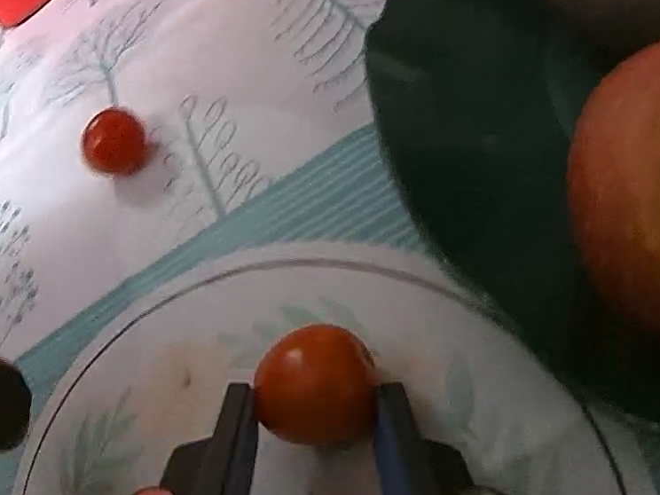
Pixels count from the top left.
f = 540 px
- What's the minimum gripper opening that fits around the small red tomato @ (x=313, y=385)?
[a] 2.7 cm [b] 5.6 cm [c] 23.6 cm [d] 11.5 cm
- a
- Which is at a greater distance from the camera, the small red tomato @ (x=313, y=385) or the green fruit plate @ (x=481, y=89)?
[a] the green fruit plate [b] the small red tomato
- a
